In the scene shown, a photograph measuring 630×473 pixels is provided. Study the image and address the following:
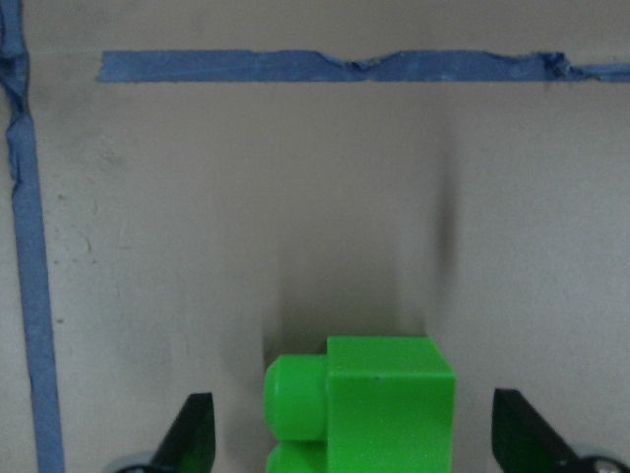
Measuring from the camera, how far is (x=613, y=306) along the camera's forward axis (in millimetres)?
166

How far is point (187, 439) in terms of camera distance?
118 millimetres

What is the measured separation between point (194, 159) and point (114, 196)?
31mm

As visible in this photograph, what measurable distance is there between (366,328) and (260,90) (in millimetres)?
91

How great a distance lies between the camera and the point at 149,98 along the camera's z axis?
15.4 centimetres

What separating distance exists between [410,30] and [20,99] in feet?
0.436

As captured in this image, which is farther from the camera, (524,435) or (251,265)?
(251,265)

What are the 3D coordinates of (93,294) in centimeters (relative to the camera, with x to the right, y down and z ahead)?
(-8.0, 2.1, 16.4)

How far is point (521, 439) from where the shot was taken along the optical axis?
0.408ft

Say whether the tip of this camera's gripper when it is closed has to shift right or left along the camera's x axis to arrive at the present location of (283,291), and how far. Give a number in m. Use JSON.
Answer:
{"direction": "left", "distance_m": 0.024}

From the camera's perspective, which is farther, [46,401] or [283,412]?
[46,401]

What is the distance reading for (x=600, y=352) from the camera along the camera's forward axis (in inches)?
6.62

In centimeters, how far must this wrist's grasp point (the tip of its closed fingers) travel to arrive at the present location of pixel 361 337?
2.2

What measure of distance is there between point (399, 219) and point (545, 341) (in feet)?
0.233

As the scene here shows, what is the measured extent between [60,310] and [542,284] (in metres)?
0.174

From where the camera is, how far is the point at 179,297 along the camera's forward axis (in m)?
0.164

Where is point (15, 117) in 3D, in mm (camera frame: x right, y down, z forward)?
(-102, -40, 155)

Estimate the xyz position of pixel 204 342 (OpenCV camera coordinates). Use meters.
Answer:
(-0.041, 0.039, 0.167)

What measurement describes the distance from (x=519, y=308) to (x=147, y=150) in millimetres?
143

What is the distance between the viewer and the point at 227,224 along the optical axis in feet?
0.525

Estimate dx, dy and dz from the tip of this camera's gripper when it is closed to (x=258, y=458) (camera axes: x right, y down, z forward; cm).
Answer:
(-3.4, 2.7, 1.4)

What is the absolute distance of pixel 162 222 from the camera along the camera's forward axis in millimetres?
160

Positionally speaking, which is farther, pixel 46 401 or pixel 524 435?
pixel 46 401

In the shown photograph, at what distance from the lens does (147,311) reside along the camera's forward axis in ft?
0.542

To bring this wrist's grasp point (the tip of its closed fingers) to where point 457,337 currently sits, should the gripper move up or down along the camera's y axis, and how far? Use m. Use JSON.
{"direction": "up", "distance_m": 0.021}
